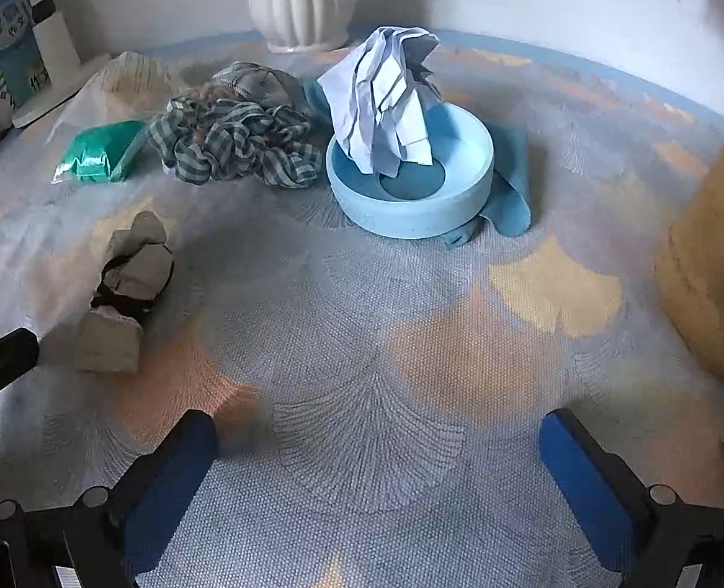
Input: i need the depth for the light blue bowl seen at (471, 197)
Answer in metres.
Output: about 0.131 metres
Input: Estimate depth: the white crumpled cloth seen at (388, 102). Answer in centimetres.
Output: about 13.8 centimetres
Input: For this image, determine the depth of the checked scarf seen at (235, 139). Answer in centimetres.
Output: about 14.3 centimetres
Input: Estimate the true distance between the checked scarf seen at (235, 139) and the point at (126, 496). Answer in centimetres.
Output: about 13.3 centimetres
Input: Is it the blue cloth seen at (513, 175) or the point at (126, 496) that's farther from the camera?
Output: the blue cloth seen at (513, 175)
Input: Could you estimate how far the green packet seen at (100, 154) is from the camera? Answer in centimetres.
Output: about 16.5 centimetres
